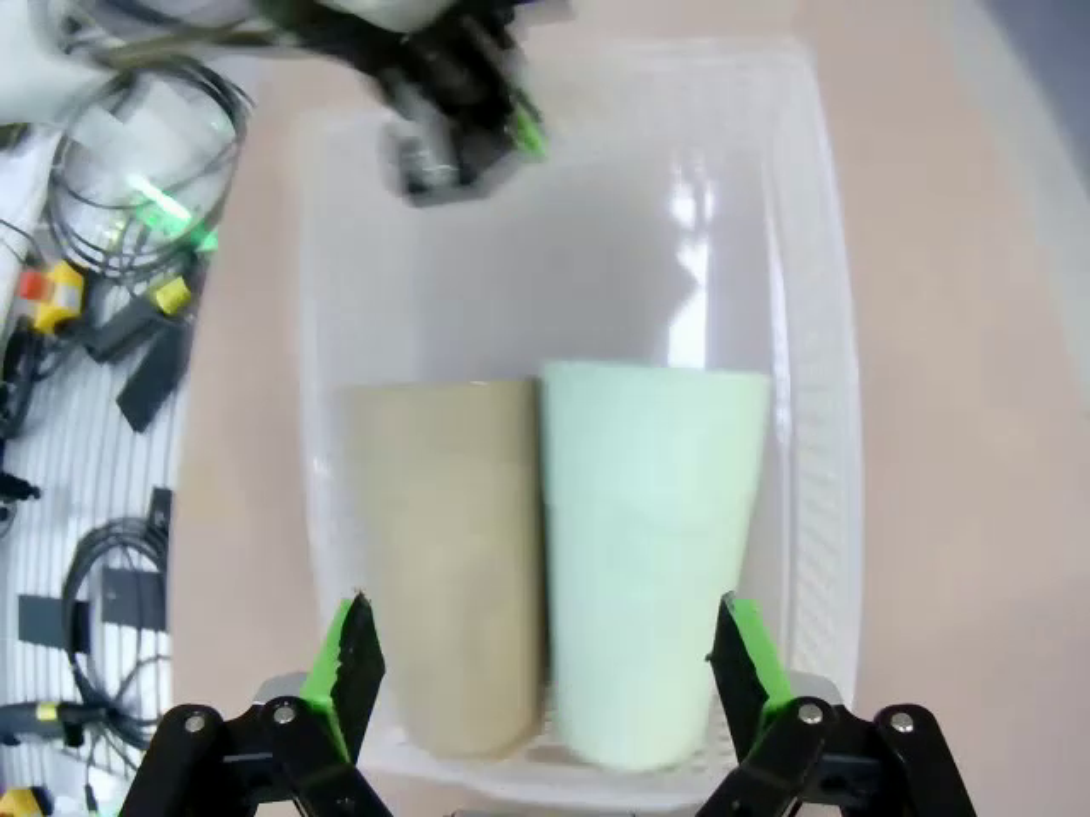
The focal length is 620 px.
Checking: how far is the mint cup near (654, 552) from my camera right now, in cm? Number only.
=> 20
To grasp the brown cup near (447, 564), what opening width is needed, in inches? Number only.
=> 3
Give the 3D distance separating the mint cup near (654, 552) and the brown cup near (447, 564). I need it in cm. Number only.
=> 8
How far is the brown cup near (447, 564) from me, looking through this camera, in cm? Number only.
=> 23
